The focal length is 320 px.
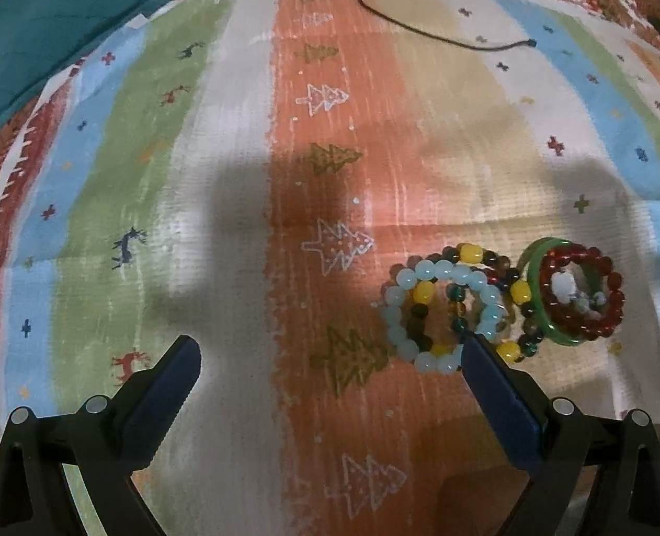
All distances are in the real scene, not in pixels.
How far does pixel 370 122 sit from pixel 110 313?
0.761 ft

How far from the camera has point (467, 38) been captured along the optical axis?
0.261 m

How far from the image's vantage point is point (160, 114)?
238 mm

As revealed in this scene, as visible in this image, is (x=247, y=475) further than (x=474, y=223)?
No

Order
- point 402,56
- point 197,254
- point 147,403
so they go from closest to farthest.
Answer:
point 147,403 → point 197,254 → point 402,56

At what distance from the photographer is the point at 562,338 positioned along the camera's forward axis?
15.8 centimetres

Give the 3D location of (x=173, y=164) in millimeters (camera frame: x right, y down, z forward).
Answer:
(-118, -77, 213)

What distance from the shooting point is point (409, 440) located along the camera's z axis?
0.489ft

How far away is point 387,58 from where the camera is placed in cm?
24.8

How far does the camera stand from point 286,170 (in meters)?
0.207

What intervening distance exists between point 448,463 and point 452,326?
0.261ft

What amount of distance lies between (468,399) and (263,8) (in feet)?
1.449

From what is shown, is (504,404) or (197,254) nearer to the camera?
(504,404)

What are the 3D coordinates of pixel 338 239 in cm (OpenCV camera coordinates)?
(0.5, -1.7, 19.2)

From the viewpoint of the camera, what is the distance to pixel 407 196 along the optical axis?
199 mm

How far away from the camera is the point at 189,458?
14.7cm

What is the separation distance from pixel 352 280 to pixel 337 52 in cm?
22.0
